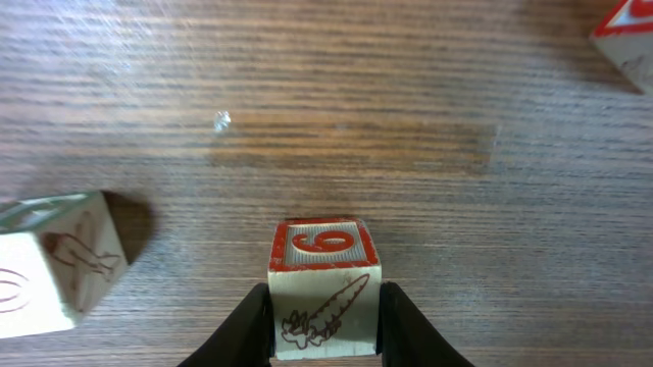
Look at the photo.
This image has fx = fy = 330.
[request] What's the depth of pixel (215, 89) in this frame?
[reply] 10.0 cm
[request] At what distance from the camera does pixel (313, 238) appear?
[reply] 10.2 cm
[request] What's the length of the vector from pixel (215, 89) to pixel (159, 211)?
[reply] 4.6 cm
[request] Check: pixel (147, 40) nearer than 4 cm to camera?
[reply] No
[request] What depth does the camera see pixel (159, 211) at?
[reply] 11.2 cm
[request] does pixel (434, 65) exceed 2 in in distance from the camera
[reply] Yes
